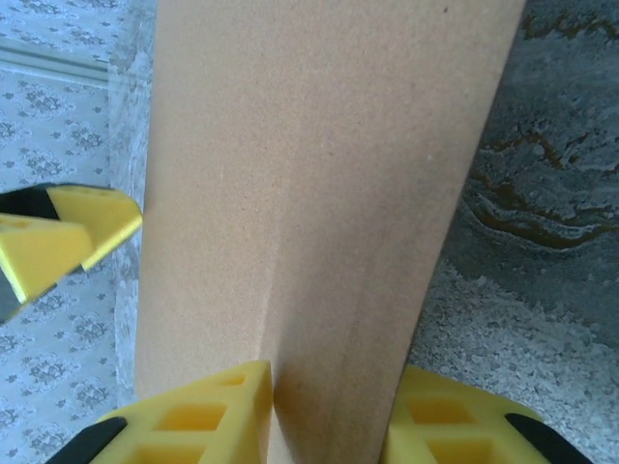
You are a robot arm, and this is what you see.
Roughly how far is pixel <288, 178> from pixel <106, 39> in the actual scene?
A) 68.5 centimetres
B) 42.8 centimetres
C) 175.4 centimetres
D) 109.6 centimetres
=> A) 68.5 centimetres
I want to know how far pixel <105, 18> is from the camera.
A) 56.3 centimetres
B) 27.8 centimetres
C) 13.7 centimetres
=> A) 56.3 centimetres
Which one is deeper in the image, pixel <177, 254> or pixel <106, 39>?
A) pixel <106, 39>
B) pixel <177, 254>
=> A) pixel <106, 39>
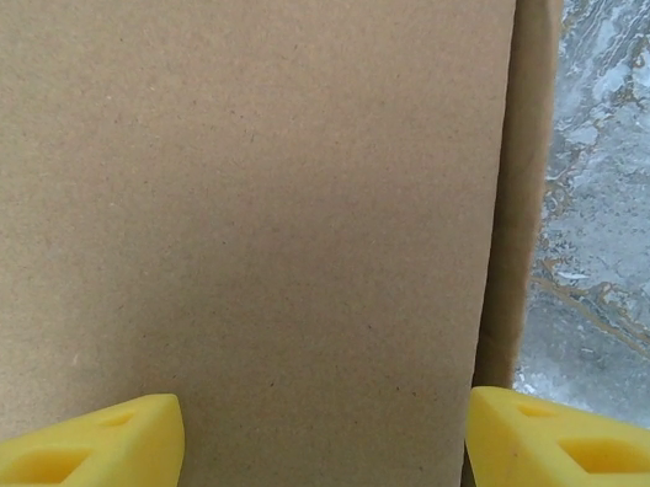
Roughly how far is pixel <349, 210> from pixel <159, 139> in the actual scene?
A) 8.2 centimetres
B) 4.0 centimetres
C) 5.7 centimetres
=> B) 4.0 centimetres
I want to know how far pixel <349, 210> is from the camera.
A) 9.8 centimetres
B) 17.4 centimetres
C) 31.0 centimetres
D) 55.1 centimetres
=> A) 9.8 centimetres
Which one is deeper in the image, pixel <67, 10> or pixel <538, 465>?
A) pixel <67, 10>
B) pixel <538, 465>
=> A) pixel <67, 10>
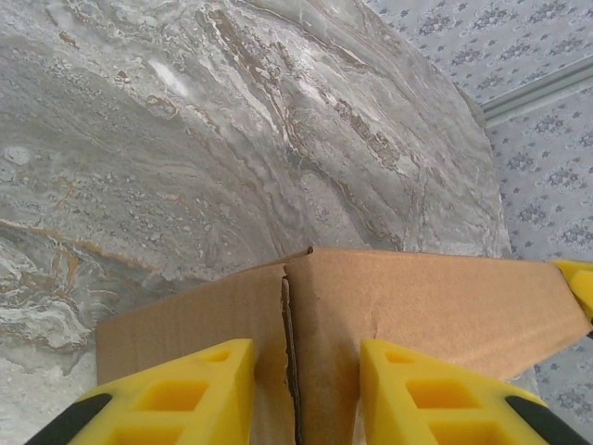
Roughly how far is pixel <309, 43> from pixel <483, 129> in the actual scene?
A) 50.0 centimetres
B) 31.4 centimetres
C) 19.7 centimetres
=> A) 50.0 centimetres
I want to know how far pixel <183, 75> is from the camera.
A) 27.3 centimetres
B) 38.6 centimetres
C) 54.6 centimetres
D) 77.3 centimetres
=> A) 27.3 centimetres
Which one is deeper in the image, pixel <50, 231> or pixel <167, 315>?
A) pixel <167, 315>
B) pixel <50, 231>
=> B) pixel <50, 231>
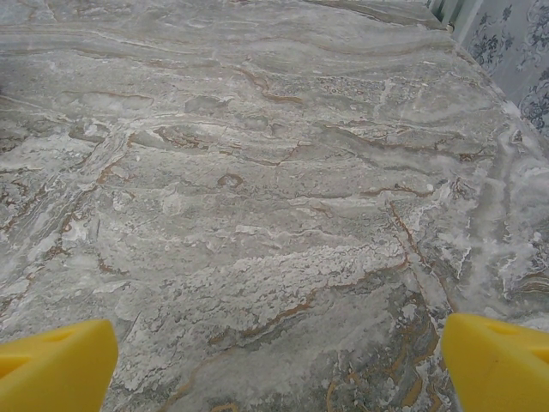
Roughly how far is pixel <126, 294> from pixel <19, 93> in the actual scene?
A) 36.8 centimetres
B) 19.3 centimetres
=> B) 19.3 centimetres
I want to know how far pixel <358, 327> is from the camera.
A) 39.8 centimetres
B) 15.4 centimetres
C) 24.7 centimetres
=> B) 15.4 centimetres
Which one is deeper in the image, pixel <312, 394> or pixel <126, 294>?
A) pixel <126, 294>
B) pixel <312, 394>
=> A) pixel <126, 294>
